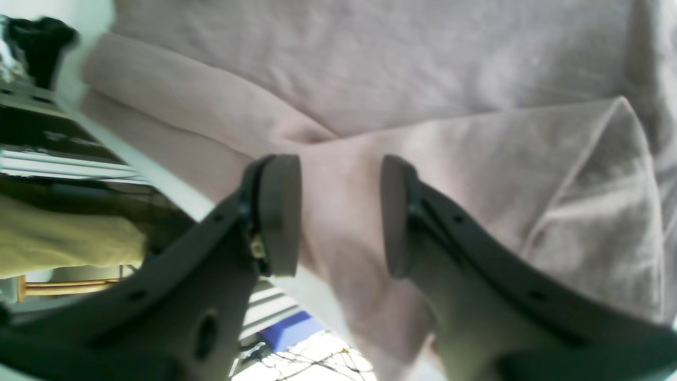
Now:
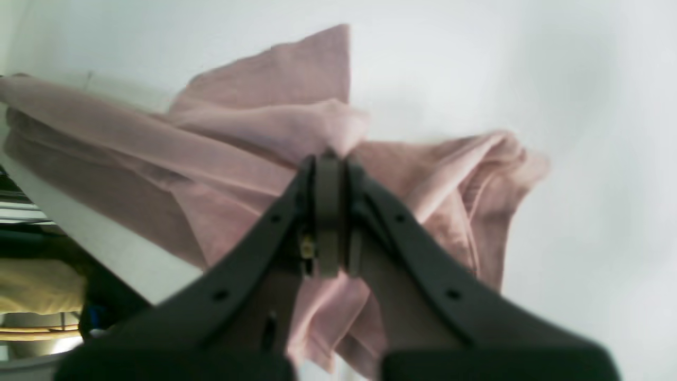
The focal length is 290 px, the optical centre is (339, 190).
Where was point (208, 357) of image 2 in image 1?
on the gripper
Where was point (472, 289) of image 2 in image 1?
on the gripper
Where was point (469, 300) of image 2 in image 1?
on the gripper
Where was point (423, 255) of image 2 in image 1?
on the gripper
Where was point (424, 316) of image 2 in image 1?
on the gripper
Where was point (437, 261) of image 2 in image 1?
on the gripper
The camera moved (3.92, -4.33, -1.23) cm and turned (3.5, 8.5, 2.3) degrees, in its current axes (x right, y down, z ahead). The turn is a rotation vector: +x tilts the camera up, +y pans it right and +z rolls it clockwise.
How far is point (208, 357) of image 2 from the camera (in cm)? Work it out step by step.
Match in image 1: it moves with the camera, so can't triangulate
Estimated depth ≈ 4.0 cm
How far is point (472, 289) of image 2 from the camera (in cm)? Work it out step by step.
Match in image 1: it moves with the camera, so can't triangulate
Estimated depth ≈ 5.9 cm
